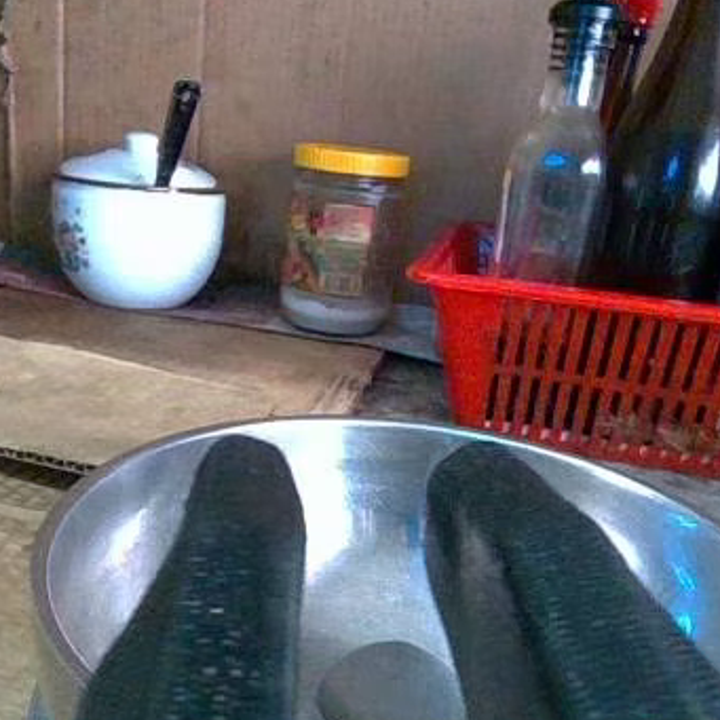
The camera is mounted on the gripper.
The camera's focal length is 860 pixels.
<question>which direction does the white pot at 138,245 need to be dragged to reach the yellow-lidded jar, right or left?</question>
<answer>Right.</answer>
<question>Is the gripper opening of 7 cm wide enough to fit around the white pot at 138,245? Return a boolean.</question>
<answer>False</answer>
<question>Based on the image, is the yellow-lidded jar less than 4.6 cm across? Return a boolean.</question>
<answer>False</answer>
